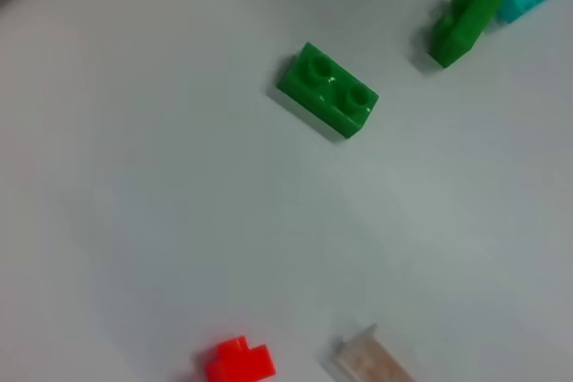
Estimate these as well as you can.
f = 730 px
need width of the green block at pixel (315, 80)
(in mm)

About 18 mm.

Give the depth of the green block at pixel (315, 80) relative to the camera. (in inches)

About 9.5 in.

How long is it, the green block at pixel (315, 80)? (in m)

About 0.031 m.

